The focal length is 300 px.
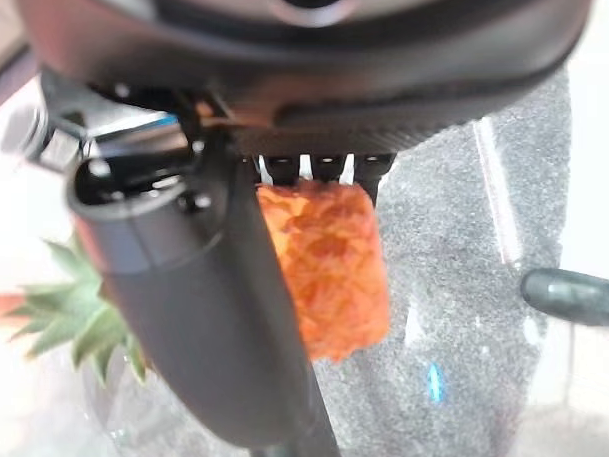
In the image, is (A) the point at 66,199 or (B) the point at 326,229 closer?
(A) the point at 66,199

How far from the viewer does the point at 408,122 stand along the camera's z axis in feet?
0.183

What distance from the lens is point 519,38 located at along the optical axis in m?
0.043

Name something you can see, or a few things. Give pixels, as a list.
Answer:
- pineapple [323, 269]

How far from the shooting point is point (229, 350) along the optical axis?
61 mm

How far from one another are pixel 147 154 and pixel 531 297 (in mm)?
531

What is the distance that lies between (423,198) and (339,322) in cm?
45.0

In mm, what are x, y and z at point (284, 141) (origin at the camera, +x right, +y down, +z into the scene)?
(-5, -21, 73)

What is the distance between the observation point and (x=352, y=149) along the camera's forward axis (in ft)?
0.268

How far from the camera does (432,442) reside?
0.440 m

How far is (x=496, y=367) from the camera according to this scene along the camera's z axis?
0.439m

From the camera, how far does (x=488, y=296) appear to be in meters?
0.463

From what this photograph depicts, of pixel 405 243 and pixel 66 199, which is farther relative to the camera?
pixel 405 243

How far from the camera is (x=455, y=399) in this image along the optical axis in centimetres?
44.4

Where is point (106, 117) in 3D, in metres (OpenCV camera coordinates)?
(-0.033, -0.018, 0.050)

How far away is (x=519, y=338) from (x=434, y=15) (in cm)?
53.1

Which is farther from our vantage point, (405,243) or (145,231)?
(405,243)

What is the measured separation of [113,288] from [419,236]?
0.506m
